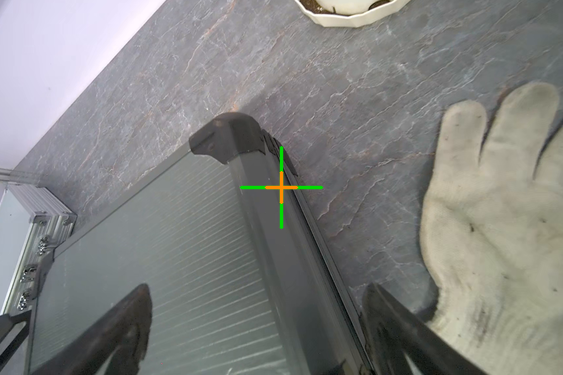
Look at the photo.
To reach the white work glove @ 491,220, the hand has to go right.
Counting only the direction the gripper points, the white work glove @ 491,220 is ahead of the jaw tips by 62 millimetres.
